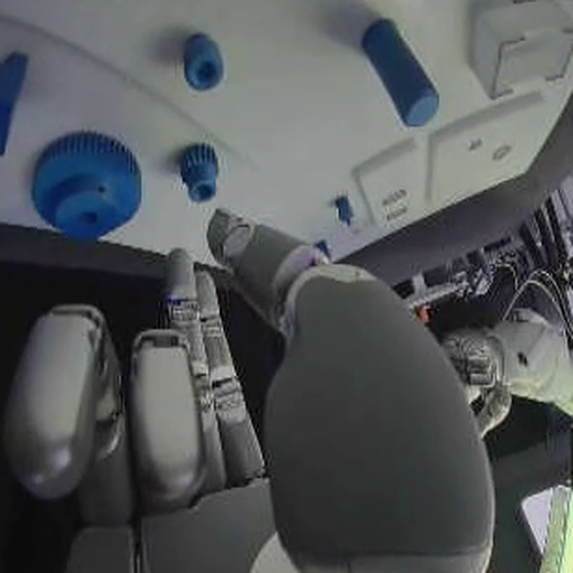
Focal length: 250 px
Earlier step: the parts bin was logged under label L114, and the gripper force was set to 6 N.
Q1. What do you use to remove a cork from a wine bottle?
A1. A corkscrew.

Q2. depth of the big blue gear located at (86,181)
Use a full sentence.
A2. The distance between the camera and the big blue gear located at (86,181) comes out to 9.4cm.

Q3. distance from camera to the point at (149,86)? Use a full sentence.
A3. The distance from the camera to the point at (149,86) is 7.8cm.

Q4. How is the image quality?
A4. Somewhat soft and grainy.

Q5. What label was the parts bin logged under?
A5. The parts bin was logged under label L114.

Q6. The point at (133,239) from the big blue gear located at (86,181), distance? Use a full sentence.
A6. Measured point to point, the point at (133,239) and the big blue gear located at (86,181) are 8.0cm apart.

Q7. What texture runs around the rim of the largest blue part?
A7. Its rim is lined with small, evenly spaced teeth.

Q8. Looking at this photo, is the point at (118,106) or the point at (192,121) farther from where the picture was taken? Use a full sentence.
A8. When the point at (118,106) and the point at (192,121) are compared by camera distance, the farther is the point at (192,121).

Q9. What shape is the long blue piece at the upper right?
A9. It is a long cylinder, like a rod or peg.

